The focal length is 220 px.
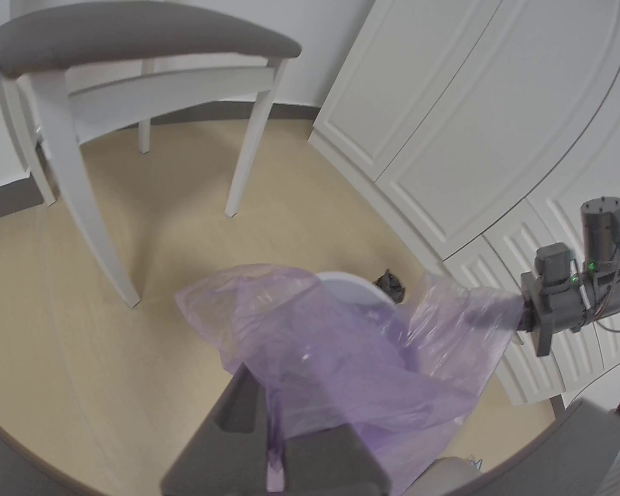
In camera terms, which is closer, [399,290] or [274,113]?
[399,290]

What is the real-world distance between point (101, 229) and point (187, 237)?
0.31 meters

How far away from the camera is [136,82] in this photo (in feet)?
0.37

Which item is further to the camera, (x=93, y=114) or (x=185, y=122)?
(x=185, y=122)

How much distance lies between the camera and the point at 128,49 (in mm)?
75

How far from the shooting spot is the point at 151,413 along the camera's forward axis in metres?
0.27

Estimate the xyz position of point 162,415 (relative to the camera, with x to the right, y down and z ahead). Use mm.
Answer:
(-233, 295, 275)

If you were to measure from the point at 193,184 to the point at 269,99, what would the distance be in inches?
14.25

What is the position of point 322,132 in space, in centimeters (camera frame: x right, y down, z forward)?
(6.9, -52.2, 93.9)

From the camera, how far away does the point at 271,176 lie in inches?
29.37

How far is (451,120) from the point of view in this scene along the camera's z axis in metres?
0.60

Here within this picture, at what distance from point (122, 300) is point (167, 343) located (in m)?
0.13

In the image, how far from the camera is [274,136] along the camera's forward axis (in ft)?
3.02

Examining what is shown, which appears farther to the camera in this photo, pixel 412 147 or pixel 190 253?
pixel 412 147

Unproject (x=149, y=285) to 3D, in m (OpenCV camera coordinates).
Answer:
(-0.321, 0.084, 0.377)

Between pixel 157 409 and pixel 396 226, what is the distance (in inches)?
36.67

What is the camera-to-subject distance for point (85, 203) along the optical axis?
137 mm

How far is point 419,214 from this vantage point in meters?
0.79

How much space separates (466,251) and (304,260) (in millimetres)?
579

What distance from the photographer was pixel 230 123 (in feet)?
2.76

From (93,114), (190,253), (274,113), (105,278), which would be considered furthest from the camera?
(274,113)

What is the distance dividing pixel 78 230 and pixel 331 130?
0.97 meters

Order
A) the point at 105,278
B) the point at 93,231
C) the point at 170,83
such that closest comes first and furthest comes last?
the point at 170,83 → the point at 93,231 → the point at 105,278
